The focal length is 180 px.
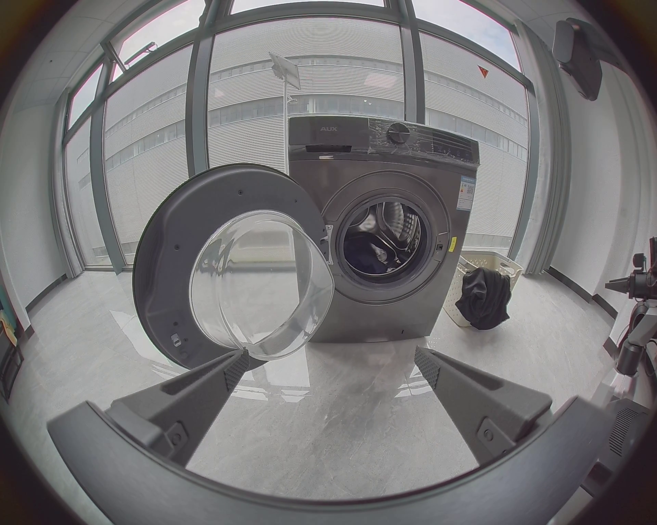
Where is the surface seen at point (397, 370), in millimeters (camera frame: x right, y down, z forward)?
(278, 441, 627)

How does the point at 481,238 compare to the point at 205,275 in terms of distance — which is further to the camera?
the point at 481,238

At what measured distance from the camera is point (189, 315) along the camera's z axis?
23.9 cm

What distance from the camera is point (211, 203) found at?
9.11 inches

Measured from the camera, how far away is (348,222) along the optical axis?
52.4 centimetres

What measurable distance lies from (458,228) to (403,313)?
1.264 ft

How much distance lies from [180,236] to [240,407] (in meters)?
0.621

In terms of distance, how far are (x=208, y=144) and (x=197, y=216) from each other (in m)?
1.319

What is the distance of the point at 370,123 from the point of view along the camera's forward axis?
395 mm

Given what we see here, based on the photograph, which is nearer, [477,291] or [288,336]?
[288,336]

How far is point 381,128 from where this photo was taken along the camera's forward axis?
399mm

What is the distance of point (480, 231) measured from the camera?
4.522 feet

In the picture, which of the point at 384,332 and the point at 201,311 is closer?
the point at 201,311

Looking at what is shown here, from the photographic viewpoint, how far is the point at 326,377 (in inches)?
24.22

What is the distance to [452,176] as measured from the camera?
447 millimetres

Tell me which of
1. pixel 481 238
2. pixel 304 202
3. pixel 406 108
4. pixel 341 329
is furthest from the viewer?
pixel 481 238

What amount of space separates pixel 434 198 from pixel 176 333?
704 mm

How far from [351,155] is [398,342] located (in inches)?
30.84

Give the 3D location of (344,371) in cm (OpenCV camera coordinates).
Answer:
(6.5, 43.3, 64.0)

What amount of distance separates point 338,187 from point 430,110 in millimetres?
1247

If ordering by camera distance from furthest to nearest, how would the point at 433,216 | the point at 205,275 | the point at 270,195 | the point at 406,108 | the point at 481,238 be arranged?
the point at 481,238
the point at 406,108
the point at 433,216
the point at 270,195
the point at 205,275

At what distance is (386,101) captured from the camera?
90.0cm

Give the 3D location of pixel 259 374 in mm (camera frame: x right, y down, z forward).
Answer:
(-273, 449, 610)
